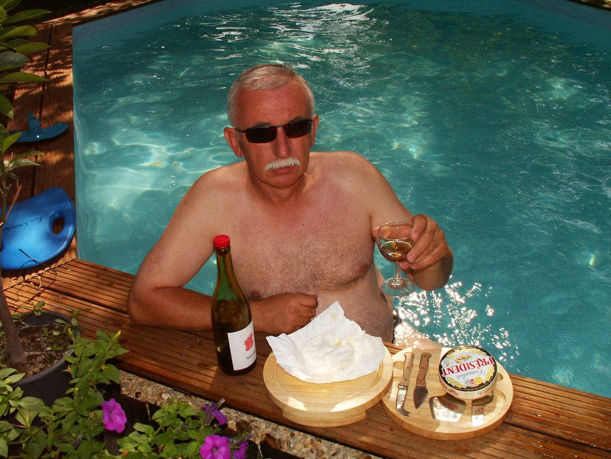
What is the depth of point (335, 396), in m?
1.188
